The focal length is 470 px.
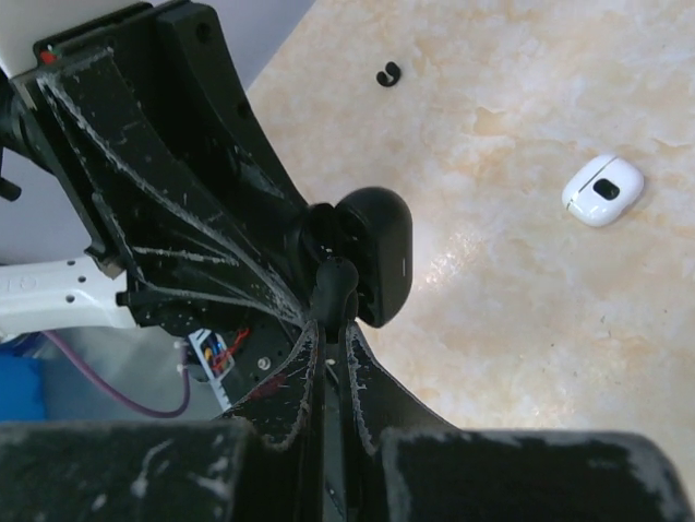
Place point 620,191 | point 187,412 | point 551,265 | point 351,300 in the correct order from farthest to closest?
point 187,412 > point 551,265 > point 620,191 > point 351,300

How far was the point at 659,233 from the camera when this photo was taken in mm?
347

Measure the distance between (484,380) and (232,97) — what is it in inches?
11.97

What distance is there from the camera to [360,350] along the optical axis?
11.3 centimetres

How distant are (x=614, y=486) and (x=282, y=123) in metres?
0.602

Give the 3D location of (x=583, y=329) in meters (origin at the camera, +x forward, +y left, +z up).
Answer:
(0.359, -0.180, -0.052)

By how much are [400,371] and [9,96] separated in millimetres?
346

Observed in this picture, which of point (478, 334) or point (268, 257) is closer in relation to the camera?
point (268, 257)

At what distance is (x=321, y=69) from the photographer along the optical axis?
1.904ft

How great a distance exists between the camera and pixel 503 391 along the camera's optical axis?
0.379 meters

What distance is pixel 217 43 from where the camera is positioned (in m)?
0.183

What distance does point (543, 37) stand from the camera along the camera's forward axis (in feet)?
1.422

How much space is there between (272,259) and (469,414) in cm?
27.6

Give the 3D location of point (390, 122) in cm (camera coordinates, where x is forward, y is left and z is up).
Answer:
(50.5, -4.5, 14.7)

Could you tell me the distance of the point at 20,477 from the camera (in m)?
0.031

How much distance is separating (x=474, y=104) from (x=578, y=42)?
0.101 metres

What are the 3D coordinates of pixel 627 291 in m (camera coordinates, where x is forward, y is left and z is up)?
(0.349, -0.209, -0.022)

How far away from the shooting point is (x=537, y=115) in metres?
0.419

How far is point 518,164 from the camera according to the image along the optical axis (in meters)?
0.417

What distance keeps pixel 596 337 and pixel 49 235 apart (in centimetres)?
72.0

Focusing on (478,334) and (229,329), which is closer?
(478,334)

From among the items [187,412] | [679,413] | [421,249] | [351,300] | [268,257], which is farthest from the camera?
[187,412]
